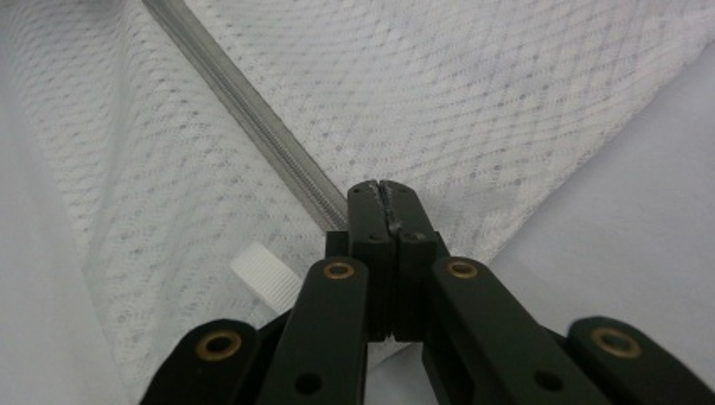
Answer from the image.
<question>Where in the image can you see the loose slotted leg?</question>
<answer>The camera can't see the loose slotted leg from here.</answer>
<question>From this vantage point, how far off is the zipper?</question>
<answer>Approx. 141 millimeters.</answer>
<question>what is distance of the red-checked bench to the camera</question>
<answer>I can't spot any red-checked bench.</answer>
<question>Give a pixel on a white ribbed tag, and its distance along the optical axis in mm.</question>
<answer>column 265, row 272, 95 millimeters</answer>
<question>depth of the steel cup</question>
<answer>This image doesn't seem to have a steel cup in it.</answer>
